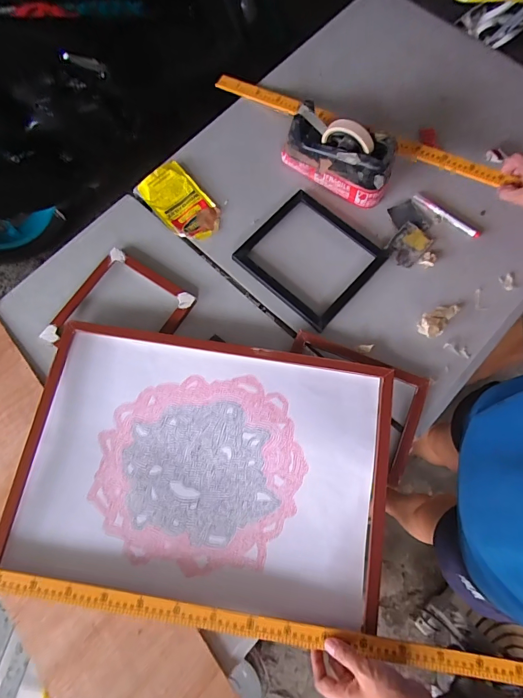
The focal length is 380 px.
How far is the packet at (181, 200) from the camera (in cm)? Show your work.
Edges: (151, 173), (210, 236)
Actual size: about 16.5 cm
Apparent size = sqrt((210 - 151)^2 + (236 - 173)^2) = 86 px
Distance = focal length * actual size / apparent size = 380 * 16.5 / 86 = 72.9 cm
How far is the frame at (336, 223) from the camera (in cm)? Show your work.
Edges: (267, 220), (355, 295)
Actual size: about 21.0 cm
Apparent size = sqrt((355 - 267)^2 + (295 - 220)^2) = 116 px
Distance = focal length * actual size / apparent size = 380 * 21.0 / 116 = 68.8 cm
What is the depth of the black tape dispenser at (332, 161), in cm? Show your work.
Edges: (288, 131), (389, 178)
Actual size: about 20.2 cm
Apparent size = sqrt((389 - 288)^2 + (178 - 131)^2) = 111 px
Distance = focal length * actual size / apparent size = 380 * 20.2 / 111 = 69.2 cm
